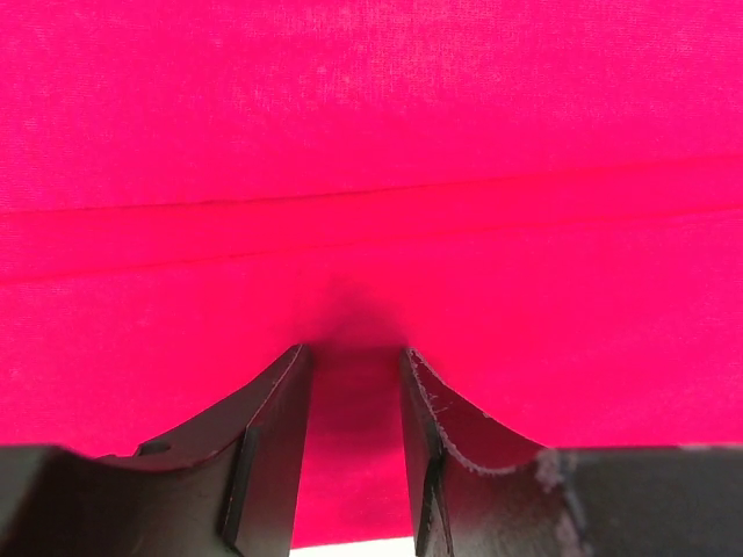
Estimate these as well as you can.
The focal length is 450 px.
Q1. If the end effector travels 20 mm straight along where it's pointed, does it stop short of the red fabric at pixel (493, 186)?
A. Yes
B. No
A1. A

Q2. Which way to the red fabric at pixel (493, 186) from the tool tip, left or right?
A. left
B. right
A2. B

